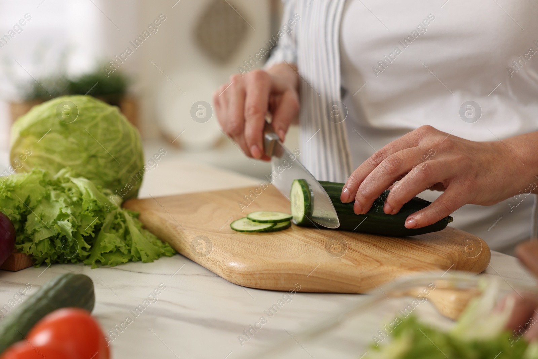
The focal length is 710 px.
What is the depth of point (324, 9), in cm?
90.5
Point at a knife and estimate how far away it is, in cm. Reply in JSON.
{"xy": [294, 172], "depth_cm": 78.9}
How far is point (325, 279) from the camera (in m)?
0.651
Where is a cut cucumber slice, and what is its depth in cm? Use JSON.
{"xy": [268, 217], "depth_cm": 76.7}
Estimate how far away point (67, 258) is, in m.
0.704
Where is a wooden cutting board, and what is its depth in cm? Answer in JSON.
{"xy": [296, 246], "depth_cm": 70.8}
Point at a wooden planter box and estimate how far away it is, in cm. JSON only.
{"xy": [123, 106], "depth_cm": 154.7}
